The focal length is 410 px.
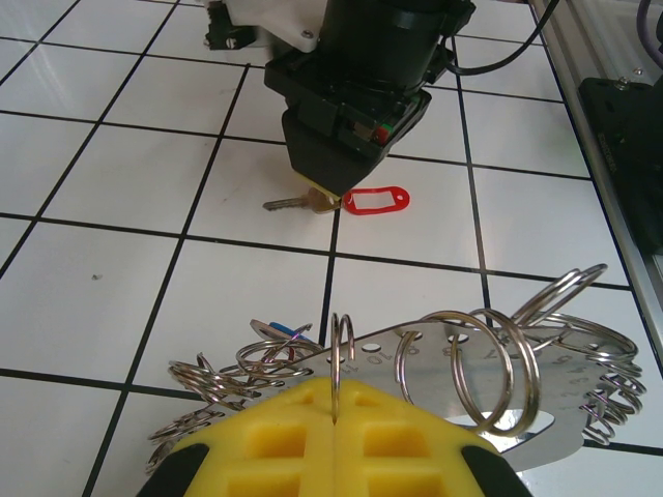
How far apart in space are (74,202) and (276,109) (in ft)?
0.567

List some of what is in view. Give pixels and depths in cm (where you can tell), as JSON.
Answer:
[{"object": "red tag", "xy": [375, 199], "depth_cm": 29.9}, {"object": "keyring", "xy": [456, 362]}]

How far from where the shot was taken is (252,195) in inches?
11.64

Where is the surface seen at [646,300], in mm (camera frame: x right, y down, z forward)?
(206, 32, 263)

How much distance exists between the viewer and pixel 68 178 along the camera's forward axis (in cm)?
29.4

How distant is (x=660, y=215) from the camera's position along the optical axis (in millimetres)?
294

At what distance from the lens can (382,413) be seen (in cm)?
7.4

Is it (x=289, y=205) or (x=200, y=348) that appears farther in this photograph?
(x=289, y=205)

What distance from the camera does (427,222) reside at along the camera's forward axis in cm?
29.1

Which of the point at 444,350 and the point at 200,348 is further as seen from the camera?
the point at 200,348

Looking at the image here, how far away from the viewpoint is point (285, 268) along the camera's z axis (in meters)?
0.263

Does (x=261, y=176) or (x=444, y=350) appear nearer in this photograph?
(x=444, y=350)

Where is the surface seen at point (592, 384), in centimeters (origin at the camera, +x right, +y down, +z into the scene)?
(7.3, 3.7, 11.3)

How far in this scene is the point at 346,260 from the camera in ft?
0.883

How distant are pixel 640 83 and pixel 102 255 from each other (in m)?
0.491

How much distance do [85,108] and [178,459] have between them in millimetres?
363

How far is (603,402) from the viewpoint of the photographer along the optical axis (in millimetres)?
120

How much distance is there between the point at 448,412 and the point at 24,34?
49.9 cm
